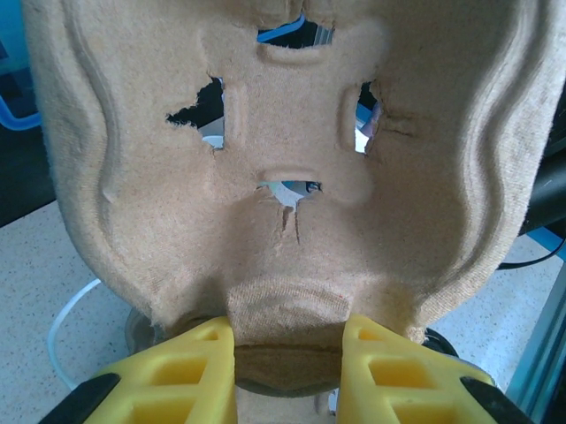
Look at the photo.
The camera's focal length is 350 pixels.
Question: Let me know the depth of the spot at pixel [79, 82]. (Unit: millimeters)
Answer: It's roughly 66 mm from the lens.

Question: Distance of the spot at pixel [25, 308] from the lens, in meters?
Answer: The camera is 0.466 m from the spot at pixel [25, 308].

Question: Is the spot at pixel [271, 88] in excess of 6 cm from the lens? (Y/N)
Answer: Y

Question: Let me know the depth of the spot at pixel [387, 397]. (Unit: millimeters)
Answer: That's 57 mm.

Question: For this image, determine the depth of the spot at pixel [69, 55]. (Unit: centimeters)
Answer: Maybe 6.4 cm.

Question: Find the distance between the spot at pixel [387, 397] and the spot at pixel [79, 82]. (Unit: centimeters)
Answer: 8.0 cm

